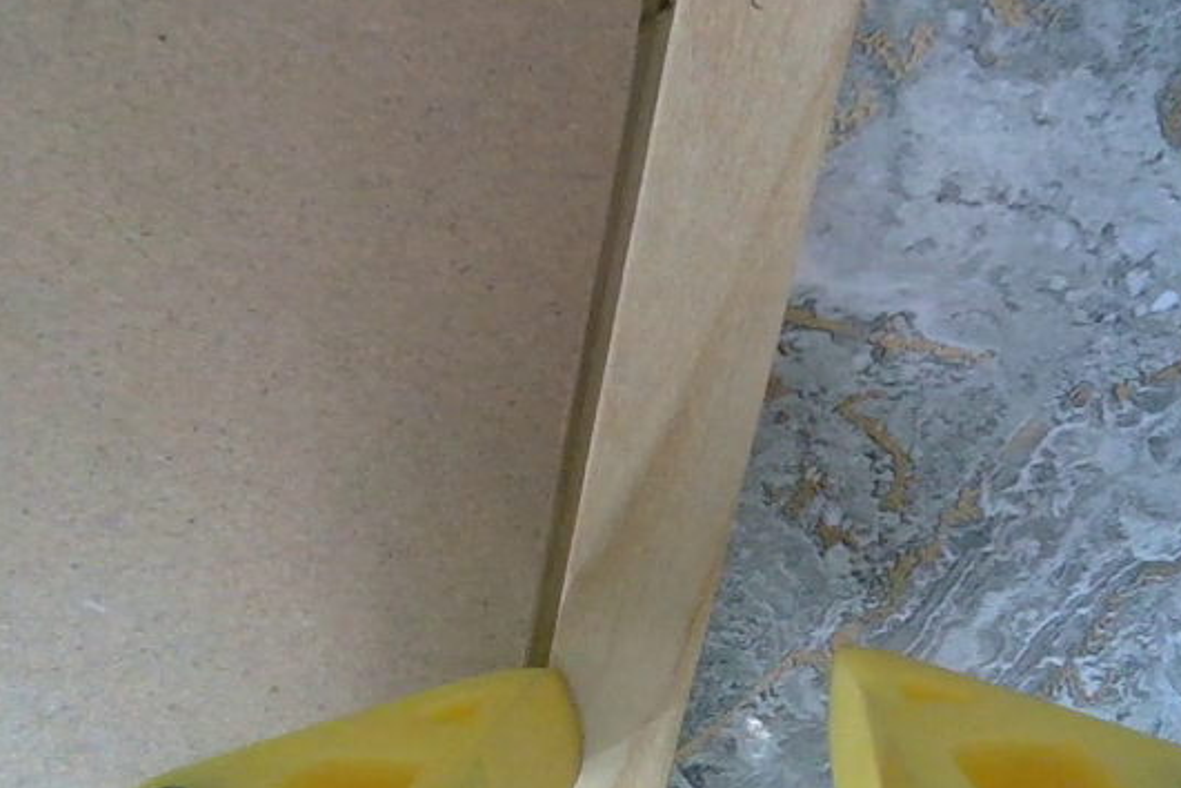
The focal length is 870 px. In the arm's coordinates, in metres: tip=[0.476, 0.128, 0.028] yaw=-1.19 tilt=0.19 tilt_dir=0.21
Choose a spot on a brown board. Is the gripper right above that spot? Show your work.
Brown board: at (290, 159)
Spot straight below the gripper: (686, 693)
Gap right in the picture: about -0.035 m
Gap up in the picture: about 0.057 m
Picture right, in the arm's axes = (cos(yaw), sin(yaw)) = (cos(-1.19), sin(-1.19)) = (0.372, -0.928)
Picture up, in the arm's axes = (-sin(yaw), cos(yaw)) = (0.928, 0.372)
Move = gap right * picture right + gap up * picture up = -0.035 * (0.372, -0.928) + 0.057 * (0.928, 0.372) = (0.040, 0.054) m
Goal = tip + move = (0.476, 0.128) + (0.040, 0.054) = (0.516, 0.182) m
Length of the move = sqrt(0.040^2 + 0.054^2) = 0.067 m
Lined up (within 0.02 m)? 0.067 >= 0.02, so no
